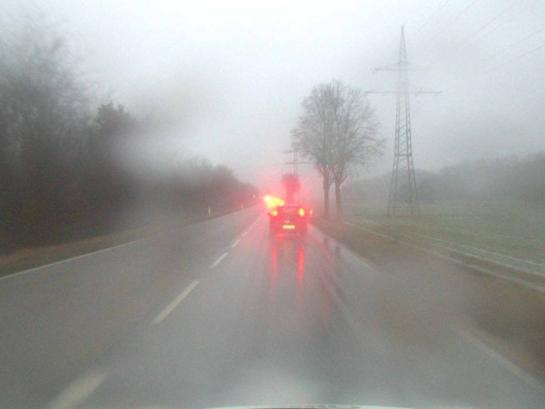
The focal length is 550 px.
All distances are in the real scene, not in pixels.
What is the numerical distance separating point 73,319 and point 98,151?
81.0 ft

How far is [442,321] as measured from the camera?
7538 millimetres

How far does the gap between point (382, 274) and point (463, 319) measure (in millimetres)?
4823

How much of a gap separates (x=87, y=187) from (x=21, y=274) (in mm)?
17317

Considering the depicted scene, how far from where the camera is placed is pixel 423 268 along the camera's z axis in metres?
12.9

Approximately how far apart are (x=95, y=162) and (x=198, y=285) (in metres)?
24.2

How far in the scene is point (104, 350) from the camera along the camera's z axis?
592cm

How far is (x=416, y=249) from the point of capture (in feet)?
51.0

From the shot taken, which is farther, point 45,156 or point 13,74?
point 45,156

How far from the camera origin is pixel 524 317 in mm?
7242

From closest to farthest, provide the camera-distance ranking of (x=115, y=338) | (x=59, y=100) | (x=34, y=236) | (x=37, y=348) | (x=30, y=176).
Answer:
(x=37, y=348), (x=115, y=338), (x=34, y=236), (x=30, y=176), (x=59, y=100)

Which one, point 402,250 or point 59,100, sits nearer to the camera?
point 402,250

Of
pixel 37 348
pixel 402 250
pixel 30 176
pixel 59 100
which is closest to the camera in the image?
pixel 37 348

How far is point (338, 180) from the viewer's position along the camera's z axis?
43729 millimetres

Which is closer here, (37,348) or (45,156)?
(37,348)

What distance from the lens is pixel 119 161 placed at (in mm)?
35090

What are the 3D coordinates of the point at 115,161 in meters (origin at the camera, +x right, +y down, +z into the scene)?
(-9.89, -2.62, 35.05)

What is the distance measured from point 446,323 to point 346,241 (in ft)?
48.4

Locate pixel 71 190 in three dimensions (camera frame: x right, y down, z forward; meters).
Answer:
(-9.65, -0.66, 26.70)

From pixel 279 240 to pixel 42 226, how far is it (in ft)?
33.1

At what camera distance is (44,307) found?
317 inches

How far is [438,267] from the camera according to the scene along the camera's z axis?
1250cm

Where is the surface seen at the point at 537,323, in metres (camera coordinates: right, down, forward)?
(3.39, 1.45, 6.95)
